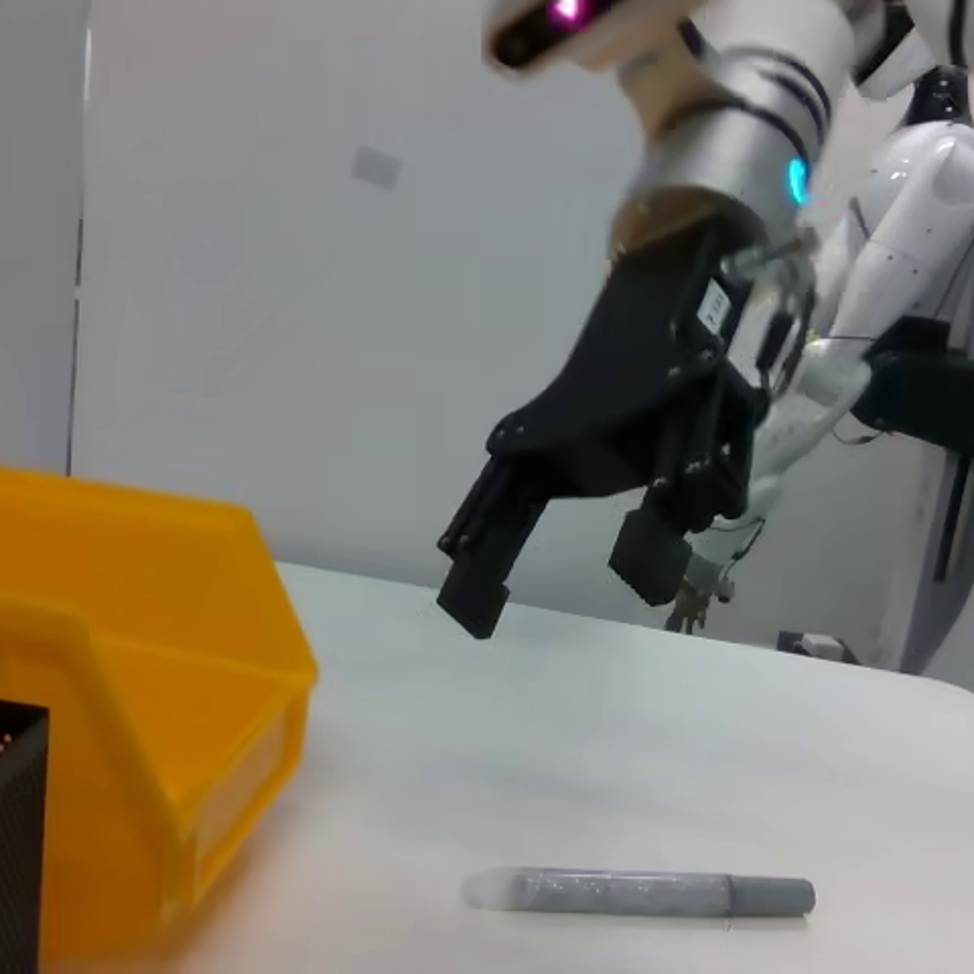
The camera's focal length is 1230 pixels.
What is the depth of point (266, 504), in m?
0.86
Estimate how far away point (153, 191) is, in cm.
83.3
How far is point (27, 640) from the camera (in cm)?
35.2
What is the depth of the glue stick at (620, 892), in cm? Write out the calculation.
Physical size ≈ 12.8 cm
Endpoints: (463, 888), (814, 899)
Apparent size = √((814 - 463)² + (899 - 888)²) = 351 px
Distance = focal length × physical size / apparent size = 1230 × 12.8 / 351 = 44.9 cm
